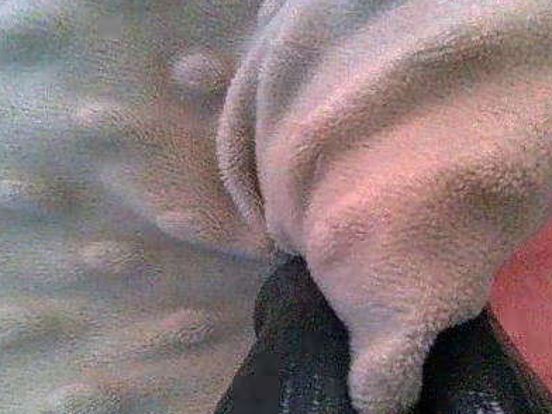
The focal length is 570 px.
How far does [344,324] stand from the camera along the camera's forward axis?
0.206 feet

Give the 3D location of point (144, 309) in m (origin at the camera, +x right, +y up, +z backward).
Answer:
(-0.024, -0.019, -0.106)

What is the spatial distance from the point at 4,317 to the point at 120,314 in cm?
1.9

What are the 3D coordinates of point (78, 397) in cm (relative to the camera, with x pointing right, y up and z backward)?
(-3.5, -3.4, -10.3)

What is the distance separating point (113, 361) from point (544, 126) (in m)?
0.082

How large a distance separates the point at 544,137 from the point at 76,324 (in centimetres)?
8.4

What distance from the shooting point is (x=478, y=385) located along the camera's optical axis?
0.189ft

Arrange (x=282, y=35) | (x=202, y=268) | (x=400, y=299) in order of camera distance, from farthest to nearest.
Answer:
1. (x=202, y=268)
2. (x=282, y=35)
3. (x=400, y=299)

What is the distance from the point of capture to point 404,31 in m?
0.069

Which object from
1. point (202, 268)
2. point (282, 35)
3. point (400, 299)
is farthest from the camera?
point (202, 268)

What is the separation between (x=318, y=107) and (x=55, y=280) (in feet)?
0.202

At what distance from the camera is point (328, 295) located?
2.50 inches

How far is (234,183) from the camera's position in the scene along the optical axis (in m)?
0.097

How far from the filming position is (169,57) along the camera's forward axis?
10.0 centimetres

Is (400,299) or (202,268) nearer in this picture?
(400,299)

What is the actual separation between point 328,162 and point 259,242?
0.033m

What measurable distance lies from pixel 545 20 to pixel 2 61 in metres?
0.085

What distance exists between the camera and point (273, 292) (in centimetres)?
7.9

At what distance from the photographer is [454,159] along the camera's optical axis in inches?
2.35

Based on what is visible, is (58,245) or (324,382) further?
(58,245)

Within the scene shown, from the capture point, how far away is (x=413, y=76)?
66 mm

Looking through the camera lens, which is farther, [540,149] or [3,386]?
[3,386]

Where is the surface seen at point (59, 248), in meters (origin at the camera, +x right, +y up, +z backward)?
(-0.038, -0.008, -0.105)
